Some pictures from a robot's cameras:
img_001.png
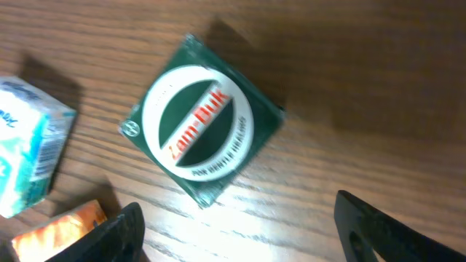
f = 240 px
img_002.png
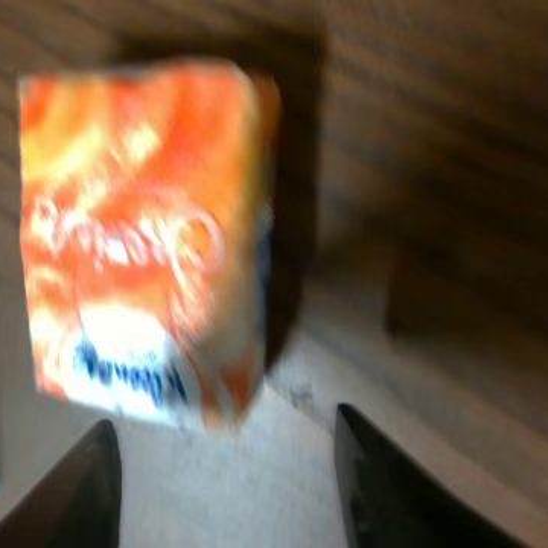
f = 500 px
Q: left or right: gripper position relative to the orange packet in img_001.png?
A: right
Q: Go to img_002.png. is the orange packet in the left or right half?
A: left
